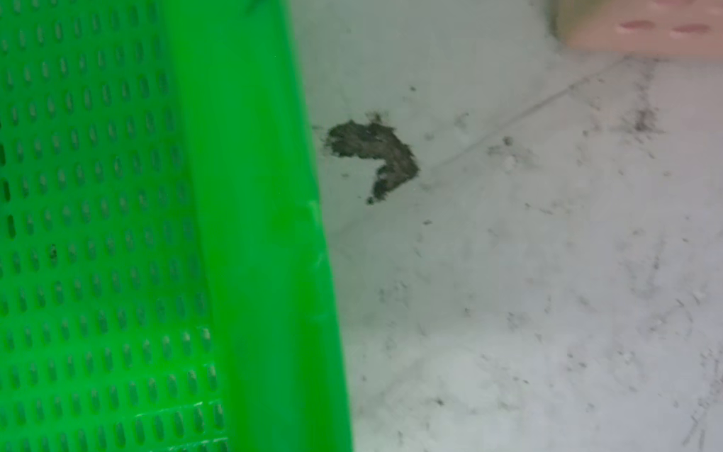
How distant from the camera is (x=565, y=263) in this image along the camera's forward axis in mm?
161

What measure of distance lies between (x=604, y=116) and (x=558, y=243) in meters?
0.04

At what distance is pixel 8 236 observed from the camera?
14.4 cm

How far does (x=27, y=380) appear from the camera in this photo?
14.4cm

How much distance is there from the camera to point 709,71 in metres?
0.16

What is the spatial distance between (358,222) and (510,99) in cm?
6.3

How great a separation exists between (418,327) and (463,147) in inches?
2.28

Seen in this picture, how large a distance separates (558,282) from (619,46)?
0.07m

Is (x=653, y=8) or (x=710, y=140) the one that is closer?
(x=653, y=8)

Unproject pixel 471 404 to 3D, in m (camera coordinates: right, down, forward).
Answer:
(0.035, 0.055, 0.159)

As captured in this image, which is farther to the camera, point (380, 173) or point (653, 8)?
point (380, 173)

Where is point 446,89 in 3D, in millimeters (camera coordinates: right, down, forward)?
(28, -42, 163)

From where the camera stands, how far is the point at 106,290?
0.472ft

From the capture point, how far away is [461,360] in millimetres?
160

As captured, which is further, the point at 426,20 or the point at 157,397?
the point at 426,20

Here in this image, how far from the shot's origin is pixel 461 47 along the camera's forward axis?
16.3cm

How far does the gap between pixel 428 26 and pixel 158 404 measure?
14.2 cm

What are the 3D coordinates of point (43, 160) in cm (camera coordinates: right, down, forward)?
(-10.1, -1.9, 14.5)

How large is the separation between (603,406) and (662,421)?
1.9 cm

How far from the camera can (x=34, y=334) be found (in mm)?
144

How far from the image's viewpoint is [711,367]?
16.1 centimetres
